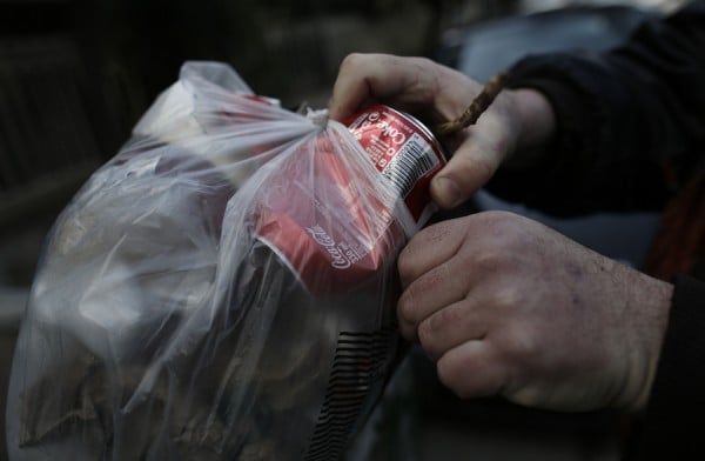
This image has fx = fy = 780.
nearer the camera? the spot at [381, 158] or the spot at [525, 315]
the spot at [525, 315]
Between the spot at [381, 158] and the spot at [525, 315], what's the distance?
about 12.7 cm
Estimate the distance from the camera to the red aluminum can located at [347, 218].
about 43.0 cm
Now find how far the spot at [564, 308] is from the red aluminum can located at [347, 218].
about 12.5 cm
